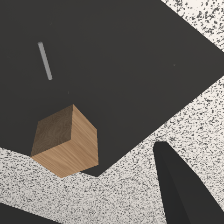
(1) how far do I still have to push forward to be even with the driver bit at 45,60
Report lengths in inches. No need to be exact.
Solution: I'd say 4 in.
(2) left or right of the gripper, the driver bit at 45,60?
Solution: Confirmed: left.
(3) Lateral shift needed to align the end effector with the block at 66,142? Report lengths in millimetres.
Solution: 15 mm to the left, approximately.
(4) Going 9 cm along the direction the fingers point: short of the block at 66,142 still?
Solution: no
